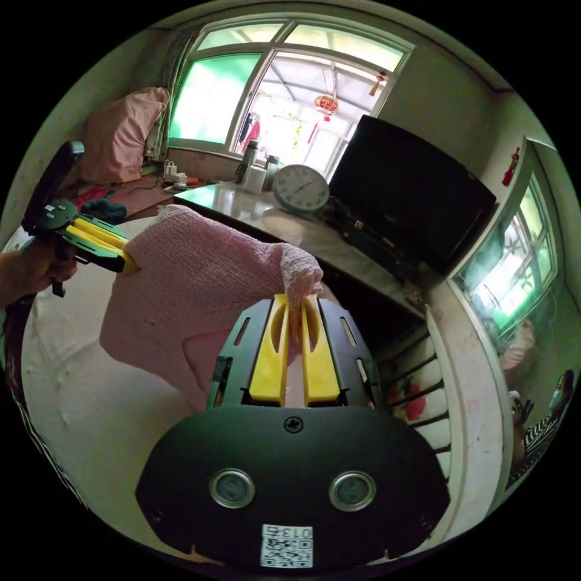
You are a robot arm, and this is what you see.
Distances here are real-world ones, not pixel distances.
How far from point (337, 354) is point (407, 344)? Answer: 0.839 m
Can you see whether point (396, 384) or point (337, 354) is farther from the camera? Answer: Point (396, 384)
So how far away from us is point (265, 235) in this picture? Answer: 0.576 m
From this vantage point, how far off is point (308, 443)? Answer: 0.039 m
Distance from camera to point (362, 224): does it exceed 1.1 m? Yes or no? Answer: No
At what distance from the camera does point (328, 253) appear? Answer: 0.635 m
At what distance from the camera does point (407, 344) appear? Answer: 0.684 m
